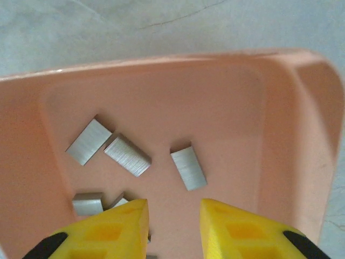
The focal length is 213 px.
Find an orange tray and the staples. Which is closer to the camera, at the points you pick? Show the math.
Orange tray: at (288, 135), depth ~ 9.2 cm
Staples: at (128, 155), depth ~ 11.4 cm
Depths: 9.2 < 11.4
Answer: orange tray
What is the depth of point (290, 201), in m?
0.097
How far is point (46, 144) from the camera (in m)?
0.113
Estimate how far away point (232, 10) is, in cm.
9.4
